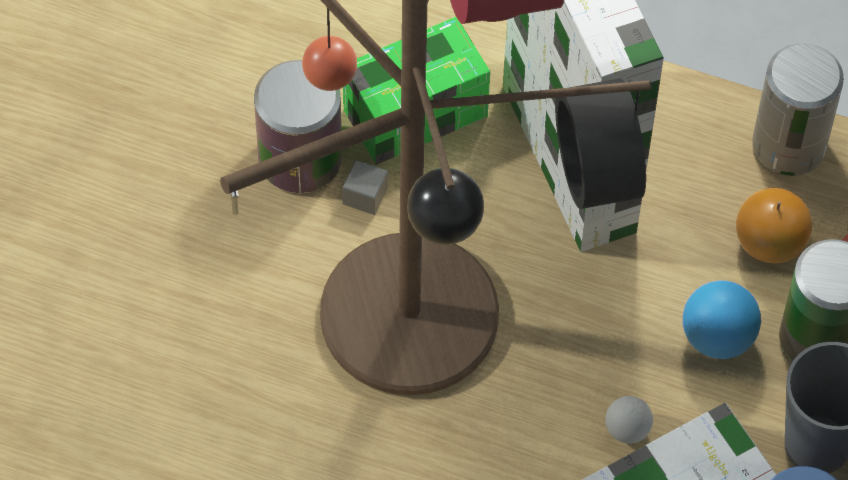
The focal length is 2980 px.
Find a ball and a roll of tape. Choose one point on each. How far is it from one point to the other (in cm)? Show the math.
Ball: at (629, 419), depth ≈ 248.1 cm
Roll of tape: at (601, 147), depth ≈ 223.5 cm
Offset across the image ≈ 22.2 cm
Depth offset = 248.1 - 223.5 = 24.6 cm
Distance = √(offset across the image² + depth offset²) = √(22.2² + 24.6²) = 33.1 cm
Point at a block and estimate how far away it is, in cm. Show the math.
Position in the image: (365, 187)
Edges: (358, 208), (372, 165)
Size in pixels = √((372 - 358)² + (208 - 165)²) = 45 px
Physical size ≈ 4.0 cm
Distance = focal length × physical size / size in pixels = 2980 × 4.0 / 45 = 264.9 cm
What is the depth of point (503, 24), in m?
2.713
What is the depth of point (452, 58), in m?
2.603
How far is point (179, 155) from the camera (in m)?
2.643
